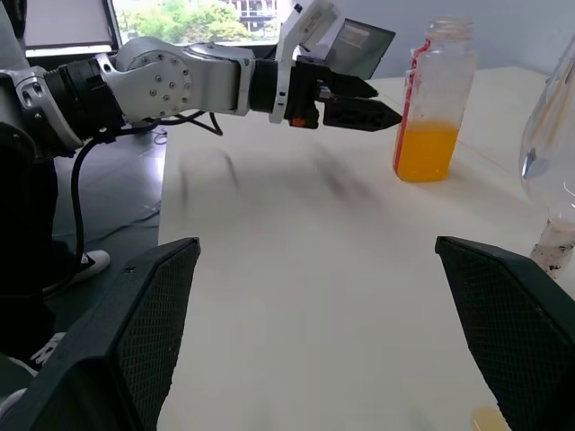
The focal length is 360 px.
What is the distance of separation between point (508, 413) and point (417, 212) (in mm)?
294

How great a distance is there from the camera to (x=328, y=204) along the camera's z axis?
0.365 metres

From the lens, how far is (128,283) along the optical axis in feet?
0.231

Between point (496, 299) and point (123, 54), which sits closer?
point (496, 299)

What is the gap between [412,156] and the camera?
372 millimetres

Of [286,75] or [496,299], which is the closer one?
[496,299]

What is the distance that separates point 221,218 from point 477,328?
287mm

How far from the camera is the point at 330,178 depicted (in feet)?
1.338

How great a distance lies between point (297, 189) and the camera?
38.8cm

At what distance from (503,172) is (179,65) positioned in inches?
14.43

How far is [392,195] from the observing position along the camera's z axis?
14.80 inches

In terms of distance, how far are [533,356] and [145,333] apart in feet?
0.237

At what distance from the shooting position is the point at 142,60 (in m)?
0.289

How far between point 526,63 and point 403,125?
53.5 cm

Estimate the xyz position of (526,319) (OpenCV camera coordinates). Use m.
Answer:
(0.046, 0.020, 0.067)

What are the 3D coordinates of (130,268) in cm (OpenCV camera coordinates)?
(-3.3, 1.1, 7.6)

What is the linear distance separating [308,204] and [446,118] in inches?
6.28

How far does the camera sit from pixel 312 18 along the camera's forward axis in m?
0.295

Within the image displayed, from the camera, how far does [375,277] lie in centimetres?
28.0

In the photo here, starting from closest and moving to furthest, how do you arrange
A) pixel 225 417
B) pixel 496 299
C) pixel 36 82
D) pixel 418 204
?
pixel 496 299
pixel 225 417
pixel 36 82
pixel 418 204

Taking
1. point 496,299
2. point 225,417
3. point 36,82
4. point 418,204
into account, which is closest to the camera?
point 496,299

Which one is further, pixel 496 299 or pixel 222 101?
pixel 222 101

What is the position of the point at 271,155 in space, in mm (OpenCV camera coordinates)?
(-18, -78, 457)
